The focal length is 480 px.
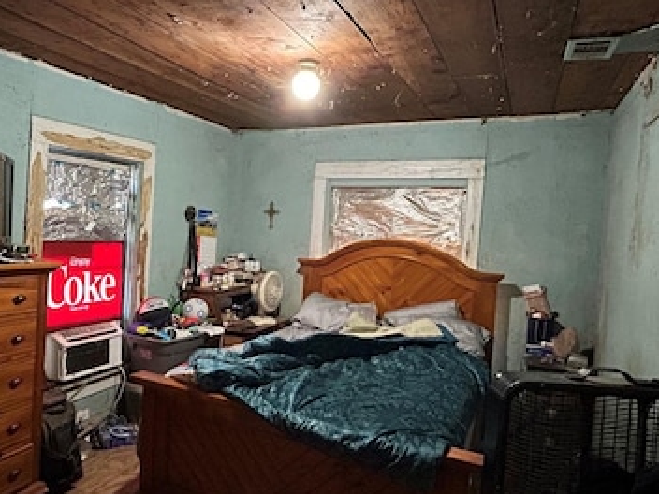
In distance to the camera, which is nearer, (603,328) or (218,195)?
(603,328)

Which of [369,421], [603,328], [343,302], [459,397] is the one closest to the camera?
[369,421]

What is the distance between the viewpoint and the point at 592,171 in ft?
11.3

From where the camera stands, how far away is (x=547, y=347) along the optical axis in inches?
130

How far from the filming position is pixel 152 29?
205 centimetres

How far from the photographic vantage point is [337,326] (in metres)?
3.48

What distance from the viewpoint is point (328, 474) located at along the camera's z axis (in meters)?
1.85

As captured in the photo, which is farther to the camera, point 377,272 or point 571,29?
point 377,272

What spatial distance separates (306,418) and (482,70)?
1949 mm

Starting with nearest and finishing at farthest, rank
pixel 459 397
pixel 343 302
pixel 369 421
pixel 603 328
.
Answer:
pixel 369 421
pixel 459 397
pixel 603 328
pixel 343 302

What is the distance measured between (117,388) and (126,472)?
71 cm

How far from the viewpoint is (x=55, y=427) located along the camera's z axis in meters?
2.36

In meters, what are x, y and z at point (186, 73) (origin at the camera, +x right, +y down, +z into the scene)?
(-0.83, -0.99, 2.67)

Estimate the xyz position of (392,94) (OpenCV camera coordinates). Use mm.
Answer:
(375, -954, 3035)

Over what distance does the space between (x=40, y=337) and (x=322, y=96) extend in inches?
84.5

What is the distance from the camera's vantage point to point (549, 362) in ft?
9.55

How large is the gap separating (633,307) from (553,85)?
1.28 m

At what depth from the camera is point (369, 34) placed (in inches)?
81.9

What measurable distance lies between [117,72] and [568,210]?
3.10 m

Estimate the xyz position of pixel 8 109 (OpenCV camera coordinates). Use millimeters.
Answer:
(-1759, -753, 2453)

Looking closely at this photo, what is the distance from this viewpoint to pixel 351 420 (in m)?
1.90

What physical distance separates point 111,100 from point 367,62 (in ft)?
5.66
